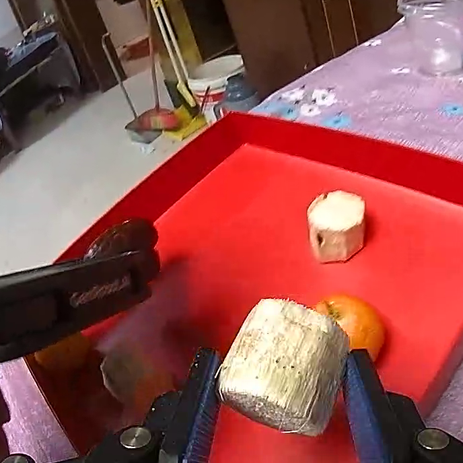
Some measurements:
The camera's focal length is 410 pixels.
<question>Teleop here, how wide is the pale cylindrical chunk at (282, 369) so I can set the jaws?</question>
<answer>3.2 centimetres</answer>
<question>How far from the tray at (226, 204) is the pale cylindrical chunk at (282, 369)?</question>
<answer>20.1 centimetres</answer>
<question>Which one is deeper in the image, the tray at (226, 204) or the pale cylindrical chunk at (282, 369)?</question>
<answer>The tray</answer>
